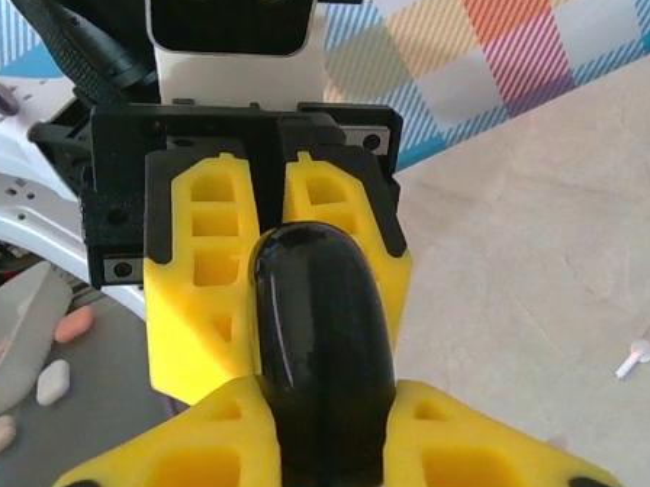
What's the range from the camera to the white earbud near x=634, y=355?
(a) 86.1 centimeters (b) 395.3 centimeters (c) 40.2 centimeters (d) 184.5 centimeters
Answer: c
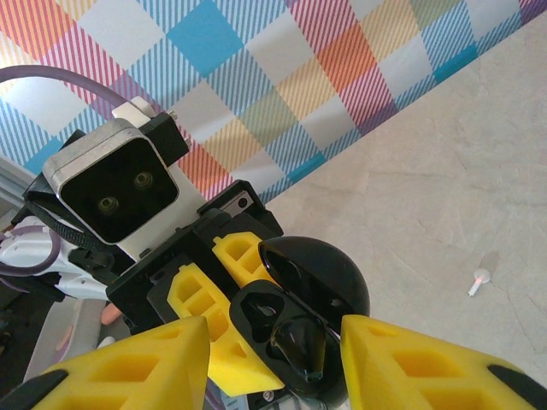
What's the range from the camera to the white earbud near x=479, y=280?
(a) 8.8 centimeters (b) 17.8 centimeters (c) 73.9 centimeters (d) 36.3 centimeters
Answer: d
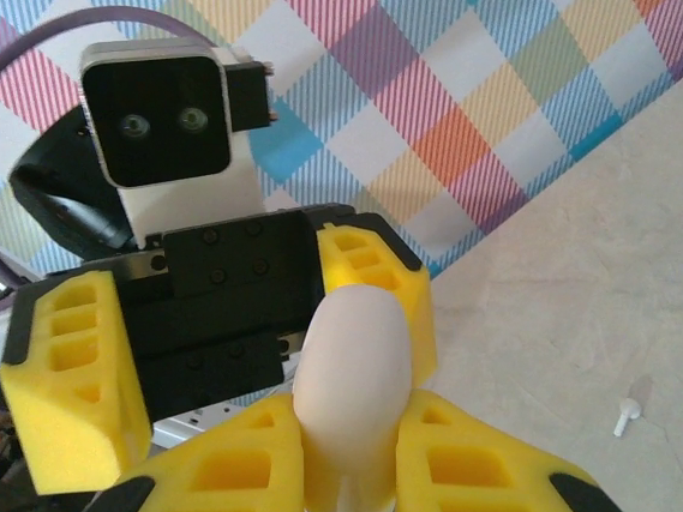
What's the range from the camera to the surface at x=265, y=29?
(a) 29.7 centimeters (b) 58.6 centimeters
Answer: b
